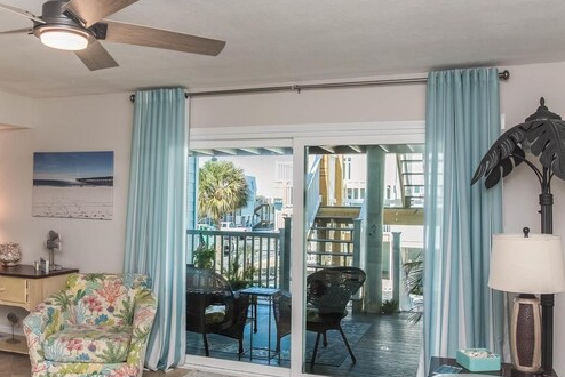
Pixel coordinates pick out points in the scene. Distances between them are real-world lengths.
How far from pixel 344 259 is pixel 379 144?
94 cm

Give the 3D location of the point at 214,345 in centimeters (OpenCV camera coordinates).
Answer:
(-59, 136, 451)

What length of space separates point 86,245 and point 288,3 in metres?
3.27

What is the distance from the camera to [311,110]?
4139mm

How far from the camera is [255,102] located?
4.31 metres

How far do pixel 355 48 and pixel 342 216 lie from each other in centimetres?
137

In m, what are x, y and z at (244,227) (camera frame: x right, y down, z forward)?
(-0.33, 0.33, 4.44)

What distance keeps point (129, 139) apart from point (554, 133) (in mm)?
3389

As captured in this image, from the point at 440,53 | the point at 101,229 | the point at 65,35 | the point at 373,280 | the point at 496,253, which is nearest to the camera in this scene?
the point at 65,35

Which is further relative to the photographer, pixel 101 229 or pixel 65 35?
pixel 101 229

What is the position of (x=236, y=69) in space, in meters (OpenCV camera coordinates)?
(-0.34, -0.87, 3.83)

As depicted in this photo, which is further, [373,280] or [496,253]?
[373,280]

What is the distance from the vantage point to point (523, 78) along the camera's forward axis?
3.64 m

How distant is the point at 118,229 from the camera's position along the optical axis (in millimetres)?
4740

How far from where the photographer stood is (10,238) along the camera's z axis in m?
5.25

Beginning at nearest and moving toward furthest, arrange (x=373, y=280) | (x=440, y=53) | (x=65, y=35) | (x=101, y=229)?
(x=65, y=35)
(x=440, y=53)
(x=373, y=280)
(x=101, y=229)

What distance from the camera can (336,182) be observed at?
13.6ft

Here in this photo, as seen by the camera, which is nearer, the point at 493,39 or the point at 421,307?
the point at 493,39

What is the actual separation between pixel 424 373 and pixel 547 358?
1.02 meters

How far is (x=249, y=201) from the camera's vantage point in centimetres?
443

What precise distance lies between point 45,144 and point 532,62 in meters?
4.32

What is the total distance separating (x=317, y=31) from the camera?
301 cm

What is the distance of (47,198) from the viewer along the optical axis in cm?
504
